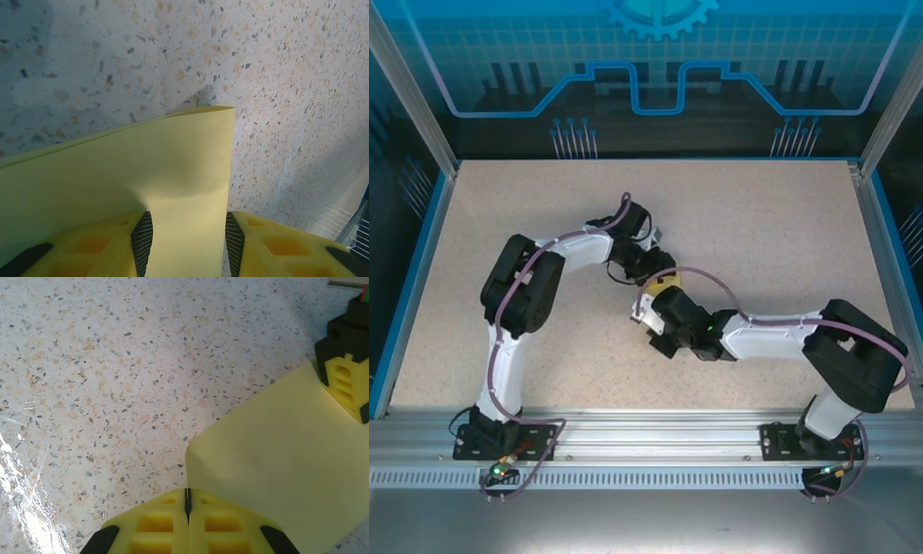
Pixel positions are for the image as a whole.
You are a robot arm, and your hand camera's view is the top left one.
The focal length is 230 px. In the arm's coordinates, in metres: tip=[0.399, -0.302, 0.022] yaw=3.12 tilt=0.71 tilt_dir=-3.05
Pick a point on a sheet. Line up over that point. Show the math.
Sheet: pixel (144, 167)
Spot straight below the gripper: (173, 209)
Error right in the image ≈ -0.013 m
Error up in the image ≈ 0.027 m
Image right, in the arm's axes = (cos(yaw), sin(yaw)) = (cos(3.12), sin(3.12)) = (-1.000, 0.022)
Image up, in the arm's axes = (-sin(yaw), cos(yaw)) = (-0.022, -1.000)
Move = error right × image right + error up × image up = -0.013 × (-1.000, 0.022) + 0.027 × (-0.022, -1.000) = (0.012, -0.027) m
Target = tip + move = (0.399, -0.302) + (0.012, -0.027) = (0.411, -0.329) m
Distance to move = √(0.012² + (-0.027)²) = 0.030 m
Lined up before the move (within 0.02 m)? 0.030 ≥ 0.02, so no
